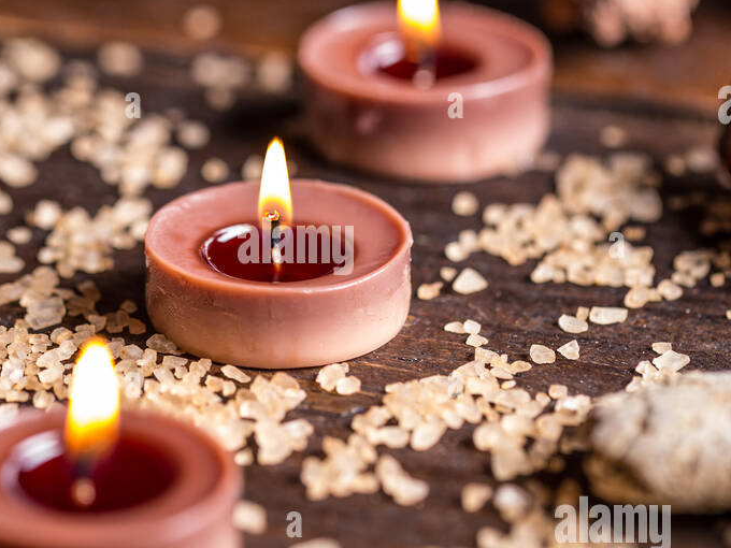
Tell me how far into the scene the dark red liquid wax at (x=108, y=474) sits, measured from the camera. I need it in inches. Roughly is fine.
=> Roughly 10 inches
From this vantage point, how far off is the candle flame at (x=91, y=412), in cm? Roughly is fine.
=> Roughly 26 centimetres
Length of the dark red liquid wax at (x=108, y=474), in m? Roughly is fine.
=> Roughly 0.02 metres
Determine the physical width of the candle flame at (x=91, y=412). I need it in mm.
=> Roughly 7 millimetres
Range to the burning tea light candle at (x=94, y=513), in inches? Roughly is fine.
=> Roughly 10 inches
